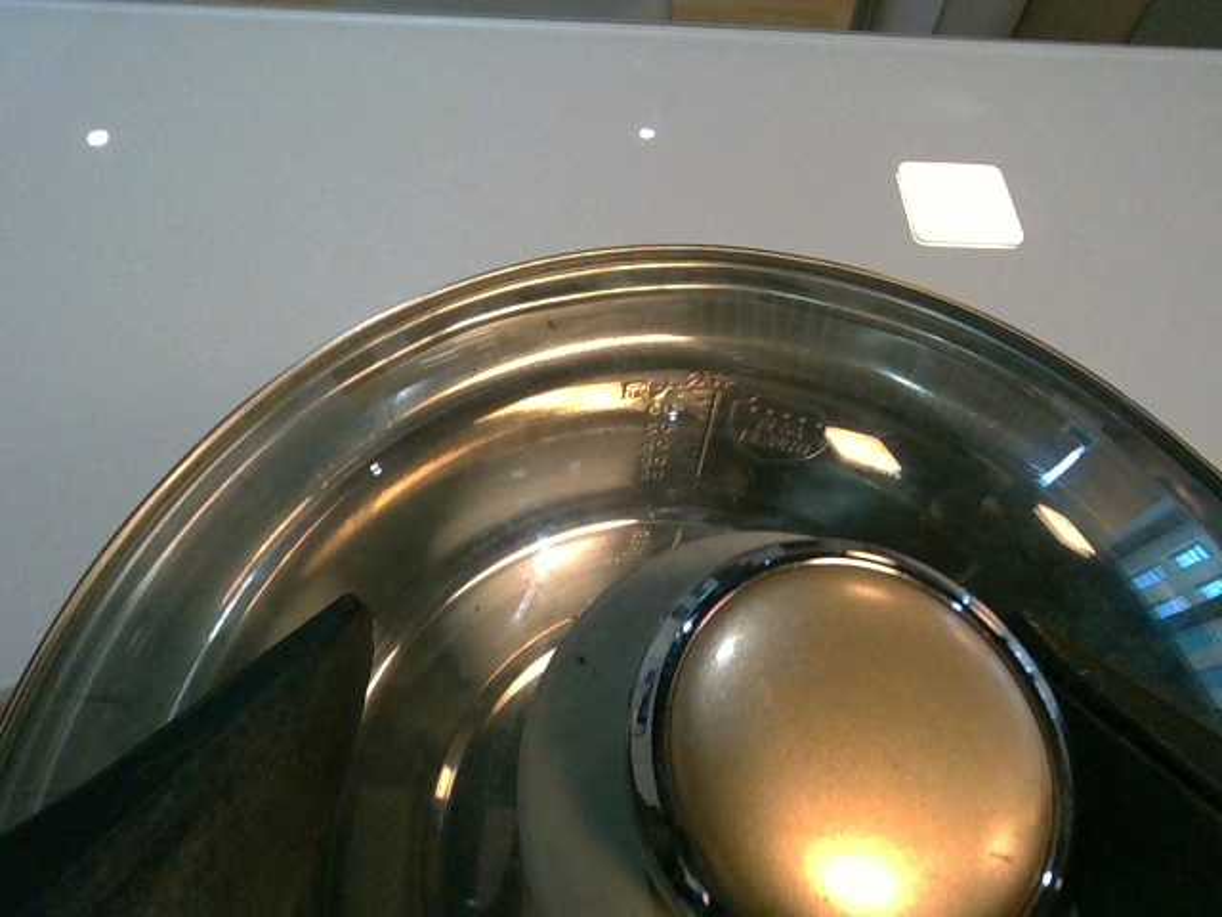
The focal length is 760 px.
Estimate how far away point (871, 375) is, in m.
0.175
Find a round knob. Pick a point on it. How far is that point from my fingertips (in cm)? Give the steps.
Where the fingertips would meet: pixel (676, 630), depth ≈ 10.2 cm
Round knob: pixel (854, 740), depth ≈ 7.2 cm
Forward = object depth - fingertip depth = 7.2 - 10.2 = -3.0 cm
Right of the fingertips ≈ 1.4 cm
Down from the fingertips ≈ 0.4 cm
Straight-line distance = sqrt(forward^2 + right^2 + down^2) = sqrt((-3.0)^2 + 1.4^2 + 0.4^2) = 3.3 cm
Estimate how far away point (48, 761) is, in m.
0.121
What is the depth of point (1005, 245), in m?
0.393
